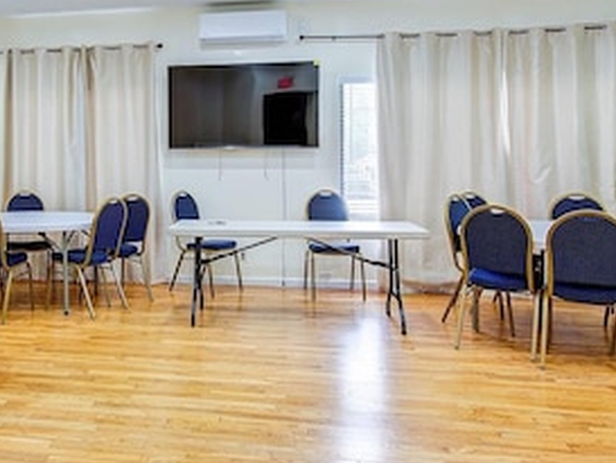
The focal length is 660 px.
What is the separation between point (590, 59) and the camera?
6.13 metres

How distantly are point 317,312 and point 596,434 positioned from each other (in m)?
2.30

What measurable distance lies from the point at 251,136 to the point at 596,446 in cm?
378

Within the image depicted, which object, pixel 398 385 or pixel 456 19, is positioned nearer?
pixel 398 385

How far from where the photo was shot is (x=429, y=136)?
6193mm

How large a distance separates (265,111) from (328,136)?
630 millimetres

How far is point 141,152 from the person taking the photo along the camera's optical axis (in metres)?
6.13

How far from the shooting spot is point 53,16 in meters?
6.05

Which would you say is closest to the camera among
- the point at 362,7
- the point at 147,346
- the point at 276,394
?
the point at 276,394

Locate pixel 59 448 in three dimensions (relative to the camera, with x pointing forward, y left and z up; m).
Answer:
(2.70, 1.03, -0.90)

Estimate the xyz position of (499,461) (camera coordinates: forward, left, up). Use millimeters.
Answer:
(2966, -704, -881)

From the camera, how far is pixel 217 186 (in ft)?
20.7

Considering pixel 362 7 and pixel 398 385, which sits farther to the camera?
pixel 362 7

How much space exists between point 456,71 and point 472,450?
393cm

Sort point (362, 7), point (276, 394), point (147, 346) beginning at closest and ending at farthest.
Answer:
1. point (276, 394)
2. point (147, 346)
3. point (362, 7)

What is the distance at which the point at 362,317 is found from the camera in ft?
17.2

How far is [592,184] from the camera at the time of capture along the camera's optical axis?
6.26m

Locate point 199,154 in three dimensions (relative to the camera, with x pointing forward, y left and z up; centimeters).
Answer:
(625, 105, 74)

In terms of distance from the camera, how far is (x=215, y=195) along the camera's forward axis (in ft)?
20.8

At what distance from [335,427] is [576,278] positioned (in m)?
1.87

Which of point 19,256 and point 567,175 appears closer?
point 19,256

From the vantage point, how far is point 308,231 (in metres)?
4.80

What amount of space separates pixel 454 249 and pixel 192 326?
1981 mm
